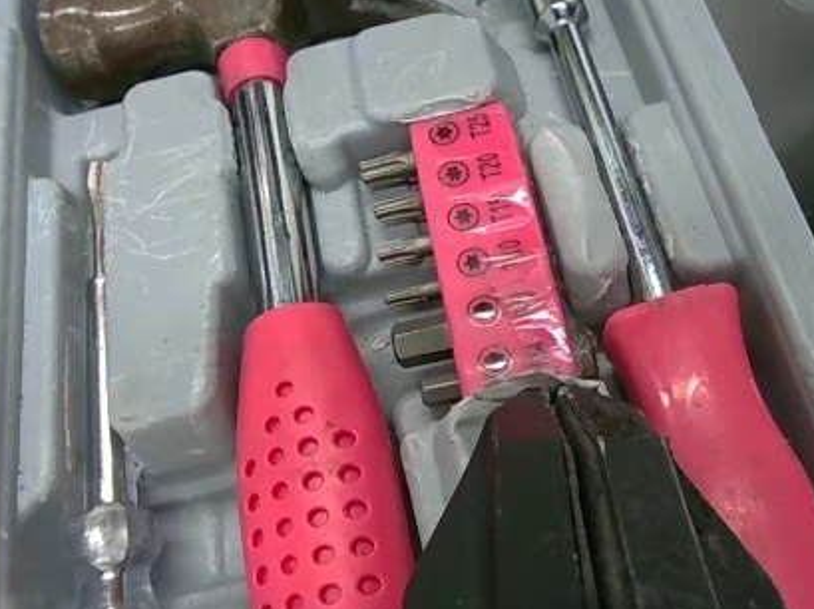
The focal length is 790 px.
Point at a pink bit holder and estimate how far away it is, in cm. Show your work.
Location: (482, 247)
Opposite edges: (435, 258), (544, 236)
Size in the image = sqrt((544 - 435)^2 + (258 - 236)^2) = 111 px
Physical size: about 1.6 cm
Depth = focal length * physical size / size in the image = 790 * 1.6 / 111 = 11.4 cm
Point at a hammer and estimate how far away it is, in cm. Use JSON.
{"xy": [277, 255], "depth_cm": 12.2}
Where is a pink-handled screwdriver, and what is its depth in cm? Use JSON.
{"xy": [723, 397], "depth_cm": 9.9}
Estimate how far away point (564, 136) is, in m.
0.117
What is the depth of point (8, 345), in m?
0.120
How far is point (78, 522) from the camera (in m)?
0.113
